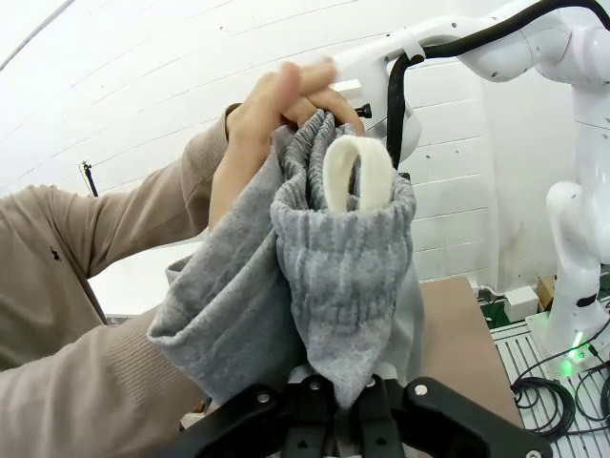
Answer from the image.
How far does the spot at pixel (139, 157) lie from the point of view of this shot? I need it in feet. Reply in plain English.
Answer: Estimated at 6.3 feet.
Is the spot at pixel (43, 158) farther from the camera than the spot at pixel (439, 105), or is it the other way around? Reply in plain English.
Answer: That would be the spot at pixel (43, 158).
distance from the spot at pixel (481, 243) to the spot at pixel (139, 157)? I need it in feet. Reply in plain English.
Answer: 6.9 feet
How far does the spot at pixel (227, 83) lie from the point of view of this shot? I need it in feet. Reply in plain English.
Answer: About 5.6 feet from the camera.
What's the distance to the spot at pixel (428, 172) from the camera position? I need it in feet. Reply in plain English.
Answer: About 5.6 feet.
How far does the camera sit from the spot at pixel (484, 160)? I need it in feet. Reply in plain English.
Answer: The camera is 5.3 feet from the spot at pixel (484, 160).
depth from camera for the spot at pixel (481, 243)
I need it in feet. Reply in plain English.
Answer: Maybe 5.9 feet.
